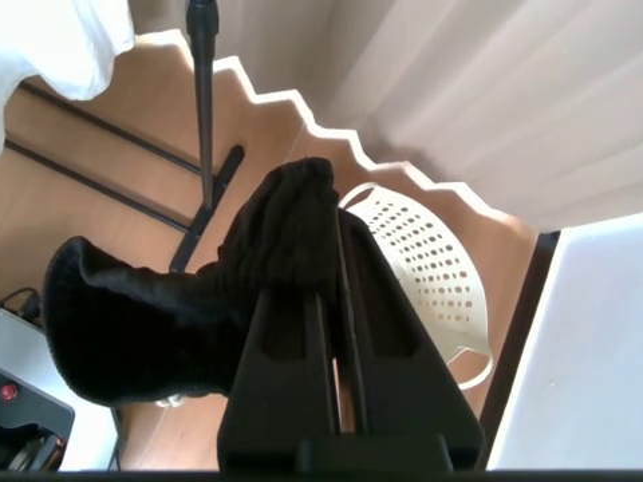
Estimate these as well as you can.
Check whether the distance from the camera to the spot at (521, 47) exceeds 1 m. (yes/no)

No

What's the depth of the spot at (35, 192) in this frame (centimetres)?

Looks like 103.8 cm.

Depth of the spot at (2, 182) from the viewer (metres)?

Somewhere near 1.018 m.

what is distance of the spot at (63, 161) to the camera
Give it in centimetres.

I'd estimate 106.7 cm.

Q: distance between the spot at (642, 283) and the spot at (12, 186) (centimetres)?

The distance is about 151.0 cm.

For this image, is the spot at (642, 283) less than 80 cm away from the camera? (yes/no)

No

